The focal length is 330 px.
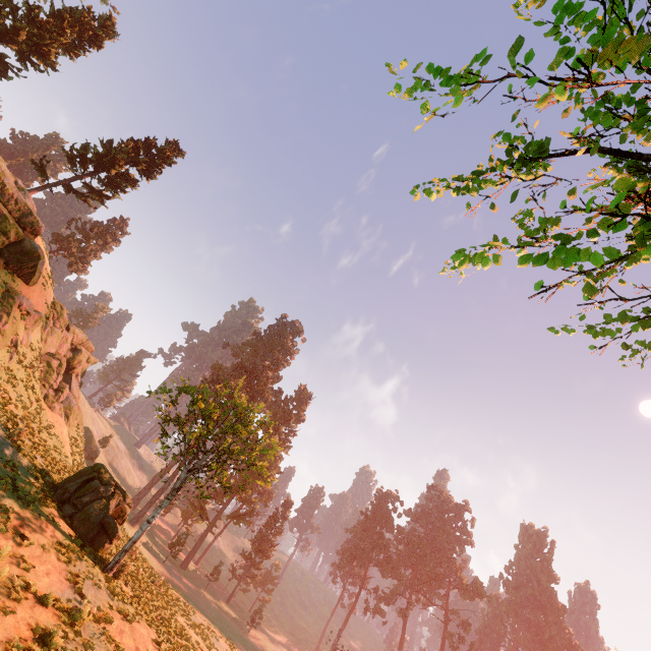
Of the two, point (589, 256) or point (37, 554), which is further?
point (37, 554)

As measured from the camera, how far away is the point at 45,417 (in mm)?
23094

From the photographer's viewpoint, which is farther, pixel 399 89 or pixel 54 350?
pixel 54 350

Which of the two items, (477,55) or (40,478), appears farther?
(40,478)

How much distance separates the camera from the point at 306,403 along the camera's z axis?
203 ft

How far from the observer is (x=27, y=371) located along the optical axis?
21547mm

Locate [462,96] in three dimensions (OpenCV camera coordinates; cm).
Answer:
(149, -250, 354)

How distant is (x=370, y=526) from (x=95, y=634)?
61.8m

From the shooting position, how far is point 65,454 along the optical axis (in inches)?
930

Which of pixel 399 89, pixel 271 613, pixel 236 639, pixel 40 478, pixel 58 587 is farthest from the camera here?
pixel 271 613

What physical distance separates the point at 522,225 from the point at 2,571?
1507 cm

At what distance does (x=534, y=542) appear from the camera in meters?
71.7

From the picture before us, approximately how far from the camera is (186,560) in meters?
45.0

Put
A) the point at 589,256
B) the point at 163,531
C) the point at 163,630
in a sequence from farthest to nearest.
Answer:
the point at 163,531 > the point at 163,630 > the point at 589,256

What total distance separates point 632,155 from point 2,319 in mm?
27873

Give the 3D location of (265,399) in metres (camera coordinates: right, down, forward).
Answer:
(-9.55, 11.83, 52.22)

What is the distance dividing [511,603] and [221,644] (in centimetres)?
6714

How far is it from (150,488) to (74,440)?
26.4 m

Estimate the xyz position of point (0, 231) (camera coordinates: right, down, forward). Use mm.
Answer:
(-18362, -5316, 18391)

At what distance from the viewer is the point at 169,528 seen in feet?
202

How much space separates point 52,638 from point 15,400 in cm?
1665

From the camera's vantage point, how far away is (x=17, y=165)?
217ft

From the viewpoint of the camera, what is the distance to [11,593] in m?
8.71
